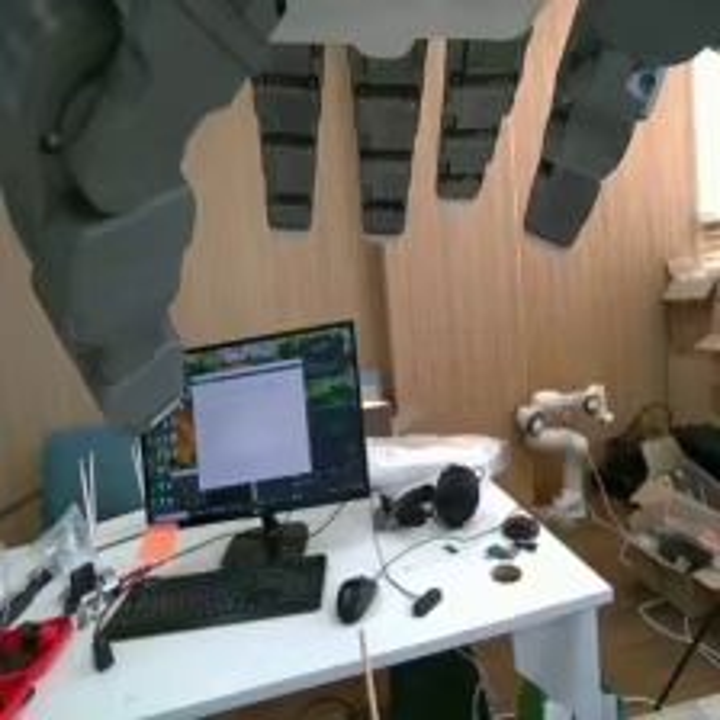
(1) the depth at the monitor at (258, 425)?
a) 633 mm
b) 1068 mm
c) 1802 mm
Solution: b
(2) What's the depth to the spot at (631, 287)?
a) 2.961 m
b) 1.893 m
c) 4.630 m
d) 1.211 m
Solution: a
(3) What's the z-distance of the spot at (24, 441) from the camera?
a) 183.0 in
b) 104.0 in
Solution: b
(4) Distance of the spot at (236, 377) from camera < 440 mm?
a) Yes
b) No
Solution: b
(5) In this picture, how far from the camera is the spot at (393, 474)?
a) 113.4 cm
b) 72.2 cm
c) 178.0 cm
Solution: a
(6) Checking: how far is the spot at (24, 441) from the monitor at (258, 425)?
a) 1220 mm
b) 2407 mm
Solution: b
